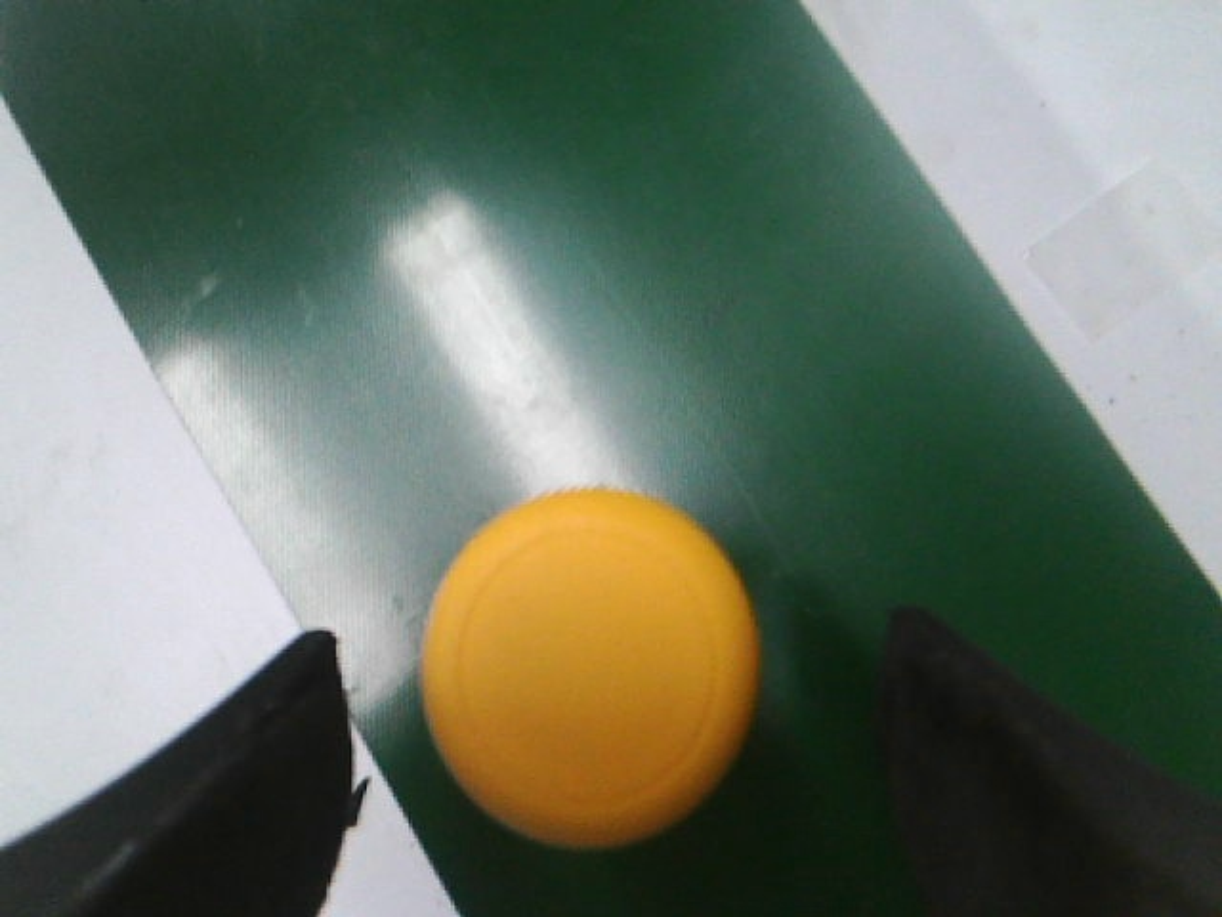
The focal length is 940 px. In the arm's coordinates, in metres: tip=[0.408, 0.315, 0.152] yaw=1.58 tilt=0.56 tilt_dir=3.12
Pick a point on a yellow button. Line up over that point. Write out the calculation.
Yellow button: pixel (592, 673)
Spot straight below the gripper: (629, 694)
Offset right in the image ≈ -0.004 m
Offset up in the image ≈ 0.004 m
Image right, in the arm's axes = (cos(yaw), sin(yaw)) = (cos(1.58), sin(1.58)) = (-0.009, 1.000)
Image up, in the arm's axes = (-sin(yaw), cos(yaw)) = (-1.000, -0.009)
Move = offset right × image right + offset up × image up = -0.004 × (-0.009, 1.000) + 0.004 × (-1.000, -0.009) = (-0.004, -0.004) m
Target = tip + move = (0.408, 0.315) + (-0.004, -0.004) = (0.404, 0.311) m
Distance to move = √((-0.004)² + (-0.004)²) = 0.006 m
Already lined up (within 0.02 m)? 0.006 < 0.02, so yes
